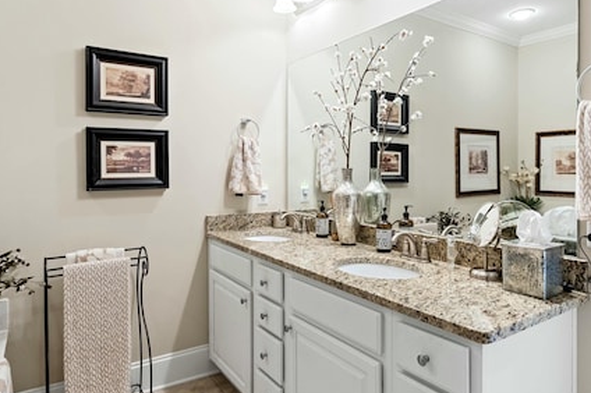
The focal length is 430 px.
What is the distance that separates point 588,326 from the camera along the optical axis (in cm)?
142

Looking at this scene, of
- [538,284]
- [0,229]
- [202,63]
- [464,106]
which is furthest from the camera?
[202,63]

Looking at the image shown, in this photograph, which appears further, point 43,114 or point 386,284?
point 43,114

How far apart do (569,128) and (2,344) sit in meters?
2.56

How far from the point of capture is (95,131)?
2.40m

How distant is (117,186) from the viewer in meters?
2.49

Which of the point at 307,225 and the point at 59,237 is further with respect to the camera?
the point at 307,225

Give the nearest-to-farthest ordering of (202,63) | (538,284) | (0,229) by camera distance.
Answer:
(538,284) → (0,229) → (202,63)

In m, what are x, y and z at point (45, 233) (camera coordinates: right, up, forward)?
(-1.32, -0.19, 2.36)

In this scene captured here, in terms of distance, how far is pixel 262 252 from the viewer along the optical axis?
6.88 feet

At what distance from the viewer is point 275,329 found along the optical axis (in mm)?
2032

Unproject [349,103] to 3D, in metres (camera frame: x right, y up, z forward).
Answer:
(0.32, 0.55, 2.49)

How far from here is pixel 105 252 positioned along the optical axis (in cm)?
236

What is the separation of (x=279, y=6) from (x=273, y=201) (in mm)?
1331

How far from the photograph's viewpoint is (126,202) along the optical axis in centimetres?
256

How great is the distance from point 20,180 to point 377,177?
1.85m

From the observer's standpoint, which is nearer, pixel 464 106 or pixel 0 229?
pixel 464 106

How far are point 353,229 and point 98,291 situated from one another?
135cm

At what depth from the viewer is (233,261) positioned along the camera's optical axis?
2.45 m

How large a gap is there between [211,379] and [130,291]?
0.82 metres

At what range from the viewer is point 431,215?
202 cm

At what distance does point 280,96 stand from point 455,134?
151 cm

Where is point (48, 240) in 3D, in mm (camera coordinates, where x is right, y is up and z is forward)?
(-1306, -224, 2368)
